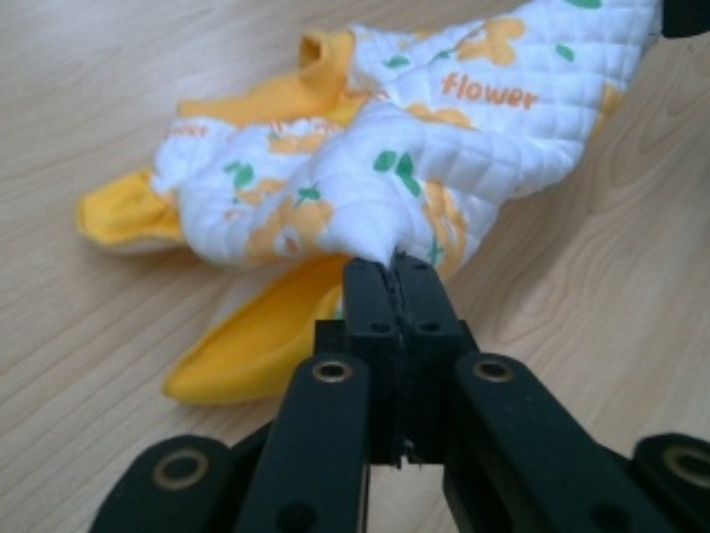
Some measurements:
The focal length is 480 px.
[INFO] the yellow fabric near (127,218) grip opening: 0.039 m
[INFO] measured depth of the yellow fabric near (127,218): 0.191 m
